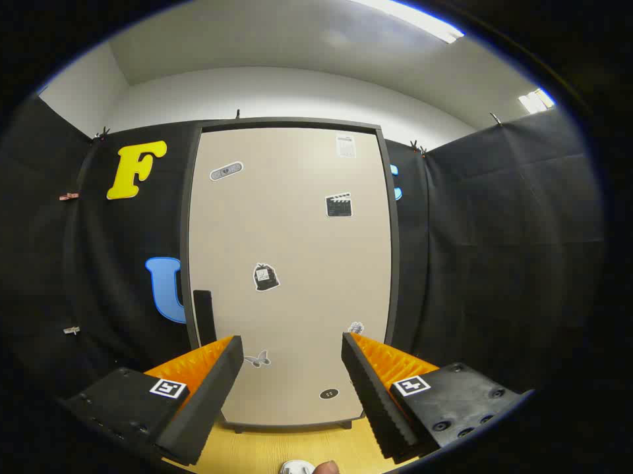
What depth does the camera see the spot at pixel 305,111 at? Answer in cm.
111.4cm
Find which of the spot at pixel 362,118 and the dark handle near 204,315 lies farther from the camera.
The spot at pixel 362,118
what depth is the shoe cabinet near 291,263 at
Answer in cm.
33.5cm
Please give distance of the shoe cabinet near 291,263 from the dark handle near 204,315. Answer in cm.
17.4cm
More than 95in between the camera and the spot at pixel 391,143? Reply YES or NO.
NO
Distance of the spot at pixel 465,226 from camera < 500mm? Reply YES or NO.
NO
